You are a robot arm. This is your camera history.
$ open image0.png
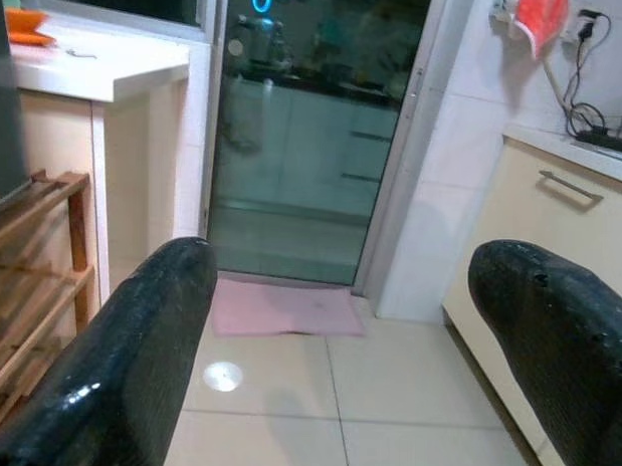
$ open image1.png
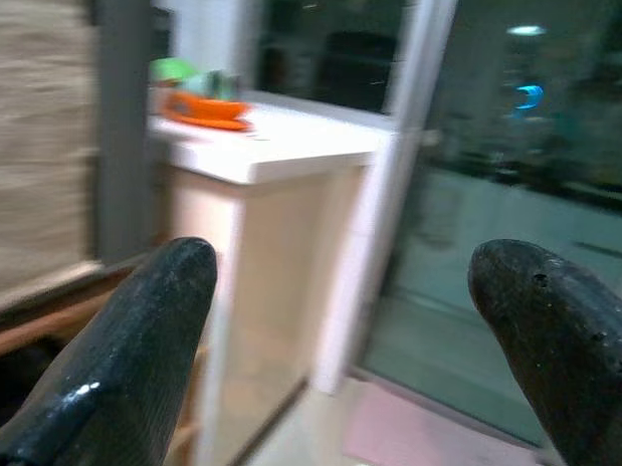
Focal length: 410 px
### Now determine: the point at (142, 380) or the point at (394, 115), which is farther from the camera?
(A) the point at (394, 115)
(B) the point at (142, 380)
A

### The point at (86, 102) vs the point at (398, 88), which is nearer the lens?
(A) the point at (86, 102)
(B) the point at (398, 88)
A

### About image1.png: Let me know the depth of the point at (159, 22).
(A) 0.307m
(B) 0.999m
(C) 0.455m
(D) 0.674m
C

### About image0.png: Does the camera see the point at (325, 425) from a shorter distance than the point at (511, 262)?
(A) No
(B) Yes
A

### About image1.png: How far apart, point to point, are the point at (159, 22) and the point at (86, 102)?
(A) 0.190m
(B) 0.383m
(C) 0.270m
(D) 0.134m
D

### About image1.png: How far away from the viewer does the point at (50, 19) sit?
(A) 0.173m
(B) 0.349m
B

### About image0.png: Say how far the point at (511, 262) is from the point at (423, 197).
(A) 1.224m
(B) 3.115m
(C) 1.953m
A

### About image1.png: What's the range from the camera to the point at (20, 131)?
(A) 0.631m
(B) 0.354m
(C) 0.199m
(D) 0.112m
B

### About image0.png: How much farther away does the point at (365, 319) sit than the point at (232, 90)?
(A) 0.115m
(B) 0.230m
B

